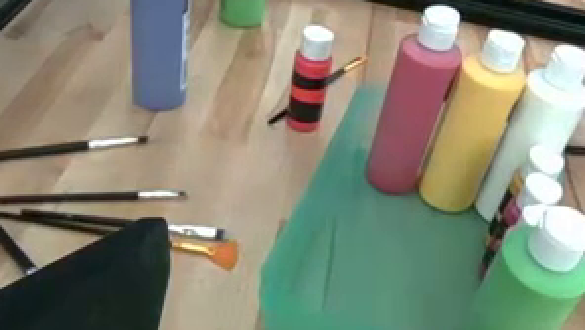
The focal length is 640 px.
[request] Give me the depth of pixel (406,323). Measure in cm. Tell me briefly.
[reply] Somewhere near 46.2 centimeters.
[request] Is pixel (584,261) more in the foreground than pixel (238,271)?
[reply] yes
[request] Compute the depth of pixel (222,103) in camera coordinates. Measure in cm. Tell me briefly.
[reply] I'd estimate 62.2 centimeters.
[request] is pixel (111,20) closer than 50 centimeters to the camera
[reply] no
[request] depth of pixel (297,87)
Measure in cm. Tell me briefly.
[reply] 58.0 centimeters from the camera.
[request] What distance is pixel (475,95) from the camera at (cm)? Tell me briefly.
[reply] Its depth is about 47.0 centimeters.
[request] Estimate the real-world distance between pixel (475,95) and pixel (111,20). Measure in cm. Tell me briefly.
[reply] 42.3 centimeters or so.
